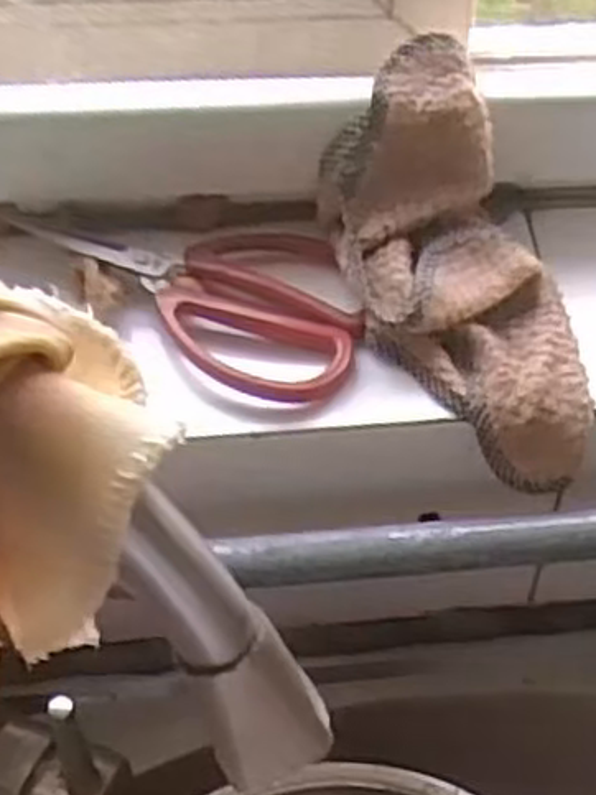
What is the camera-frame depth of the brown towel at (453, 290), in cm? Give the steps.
Edges: (383, 63), (552, 494)
True size parallel to the image plane ≈ 19.2 cm
Size in pixels = √((552 - 383)² + (494 - 63)²) = 463 px
Focal length ≈ 1100 px
Distance = focal length × true size / size in pixels = 1100 × 19.2 / 463 = 45.6 cm
